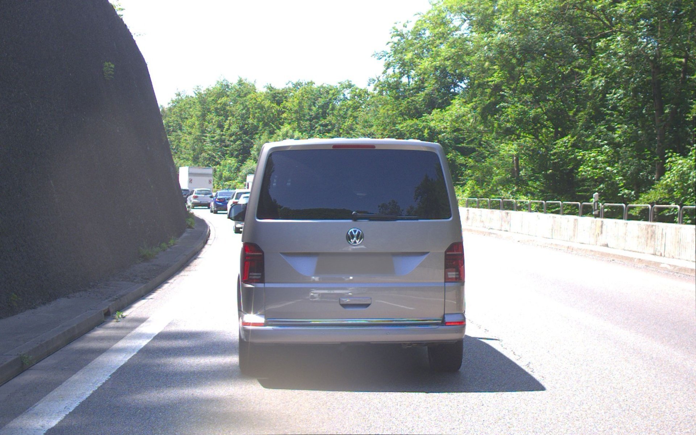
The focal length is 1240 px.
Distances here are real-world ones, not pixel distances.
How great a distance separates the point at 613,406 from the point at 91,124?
14.4 meters

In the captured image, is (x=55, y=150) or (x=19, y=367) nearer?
(x=19, y=367)

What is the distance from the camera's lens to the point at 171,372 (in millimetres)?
10733

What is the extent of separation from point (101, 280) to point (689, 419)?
451 inches

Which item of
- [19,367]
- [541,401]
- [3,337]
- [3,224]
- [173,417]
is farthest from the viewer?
[3,224]

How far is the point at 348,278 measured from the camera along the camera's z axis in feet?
30.4

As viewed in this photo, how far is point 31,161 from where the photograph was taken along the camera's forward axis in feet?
52.7

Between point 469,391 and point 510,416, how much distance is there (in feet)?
3.42

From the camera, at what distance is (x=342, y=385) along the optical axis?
9948 millimetres

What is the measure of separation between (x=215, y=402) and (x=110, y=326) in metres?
5.40

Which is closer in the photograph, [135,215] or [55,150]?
[55,150]

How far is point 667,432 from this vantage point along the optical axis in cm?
809

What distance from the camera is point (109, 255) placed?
19.6 m

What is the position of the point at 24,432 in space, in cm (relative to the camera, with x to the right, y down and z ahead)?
(-208, 142, 806)

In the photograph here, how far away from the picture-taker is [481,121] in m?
67.4

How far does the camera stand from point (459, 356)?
32.5 ft

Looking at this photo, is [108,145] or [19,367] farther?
[108,145]

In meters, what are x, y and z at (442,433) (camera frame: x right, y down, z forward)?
(0.63, 1.42, 8.06)

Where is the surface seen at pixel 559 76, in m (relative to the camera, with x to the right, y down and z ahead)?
(10.07, -6.38, 58.48)

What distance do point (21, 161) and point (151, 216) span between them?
10856 mm

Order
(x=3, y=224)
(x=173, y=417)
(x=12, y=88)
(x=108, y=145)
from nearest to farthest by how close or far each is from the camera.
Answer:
(x=173, y=417) → (x=3, y=224) → (x=12, y=88) → (x=108, y=145)

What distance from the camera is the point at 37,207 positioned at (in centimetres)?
1563

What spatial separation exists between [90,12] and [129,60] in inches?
247
